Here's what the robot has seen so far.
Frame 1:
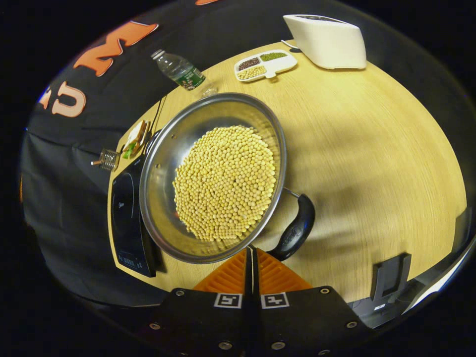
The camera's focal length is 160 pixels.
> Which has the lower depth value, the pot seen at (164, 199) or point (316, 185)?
Point (316, 185)
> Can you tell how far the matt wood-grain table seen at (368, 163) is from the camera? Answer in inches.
6.3 inches
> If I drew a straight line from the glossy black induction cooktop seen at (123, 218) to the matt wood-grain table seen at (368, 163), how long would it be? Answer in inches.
20.3 inches
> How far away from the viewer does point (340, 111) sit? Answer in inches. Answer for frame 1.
7.7 inches
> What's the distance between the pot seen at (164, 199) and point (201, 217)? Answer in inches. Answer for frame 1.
4.0 inches
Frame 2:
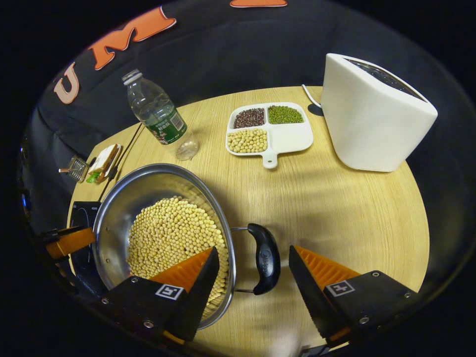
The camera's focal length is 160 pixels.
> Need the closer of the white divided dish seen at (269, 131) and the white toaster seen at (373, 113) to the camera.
The white toaster
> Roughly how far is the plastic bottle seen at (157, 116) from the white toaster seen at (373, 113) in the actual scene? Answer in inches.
11.4 inches
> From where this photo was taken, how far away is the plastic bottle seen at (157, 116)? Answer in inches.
8.2 inches
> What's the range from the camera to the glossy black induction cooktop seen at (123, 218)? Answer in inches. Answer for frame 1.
12.5 inches
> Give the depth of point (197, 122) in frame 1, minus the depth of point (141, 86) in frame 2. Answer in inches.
4.2 inches
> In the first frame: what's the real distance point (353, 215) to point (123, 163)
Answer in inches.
29.6 inches
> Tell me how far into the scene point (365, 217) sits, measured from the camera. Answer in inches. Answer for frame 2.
6.5 inches
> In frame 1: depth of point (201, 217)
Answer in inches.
9.5 inches
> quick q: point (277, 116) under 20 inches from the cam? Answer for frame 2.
Yes
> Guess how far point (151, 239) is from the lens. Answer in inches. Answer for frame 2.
8.4 inches
